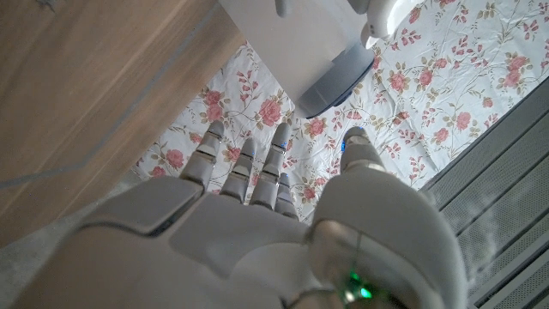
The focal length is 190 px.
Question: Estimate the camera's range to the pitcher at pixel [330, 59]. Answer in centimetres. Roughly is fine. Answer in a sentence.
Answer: The pitcher at pixel [330, 59] is at a depth of 30 cm.

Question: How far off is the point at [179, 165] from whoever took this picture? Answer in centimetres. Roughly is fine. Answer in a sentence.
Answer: The point at [179, 165] lies at roughly 70 cm from the camera.

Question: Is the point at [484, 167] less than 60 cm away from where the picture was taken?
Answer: no

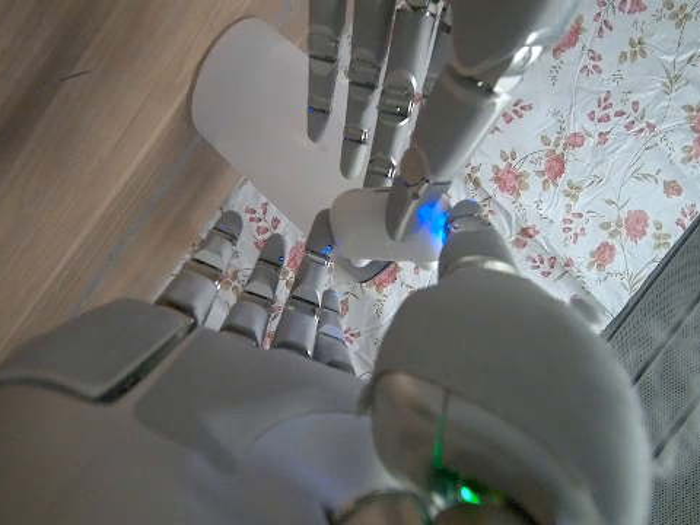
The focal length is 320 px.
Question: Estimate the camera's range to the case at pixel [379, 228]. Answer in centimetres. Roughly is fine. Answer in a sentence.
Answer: The case at pixel [379, 228] is at a depth of 15 cm.

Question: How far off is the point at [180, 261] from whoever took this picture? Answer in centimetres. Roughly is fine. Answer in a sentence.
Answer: The point at [180, 261] lies at roughly 65 cm from the camera.

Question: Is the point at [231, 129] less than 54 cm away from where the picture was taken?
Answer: yes

